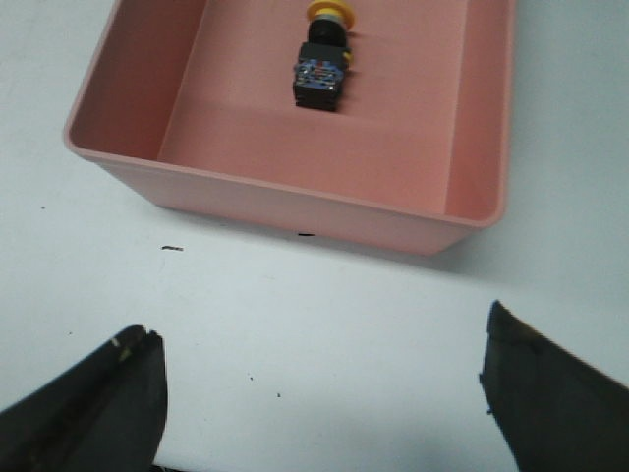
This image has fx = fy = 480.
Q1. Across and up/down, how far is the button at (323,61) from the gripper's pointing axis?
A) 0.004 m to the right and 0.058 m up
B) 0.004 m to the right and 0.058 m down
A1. A

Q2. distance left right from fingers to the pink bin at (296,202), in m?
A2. 0.013 m to the left

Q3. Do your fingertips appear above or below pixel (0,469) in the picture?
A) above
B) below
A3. A

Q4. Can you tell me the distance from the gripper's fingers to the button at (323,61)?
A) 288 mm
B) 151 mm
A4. A

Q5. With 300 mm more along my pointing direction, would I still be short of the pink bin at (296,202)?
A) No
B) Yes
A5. A

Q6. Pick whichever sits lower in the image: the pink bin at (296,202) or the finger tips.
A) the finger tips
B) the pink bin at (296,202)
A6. A

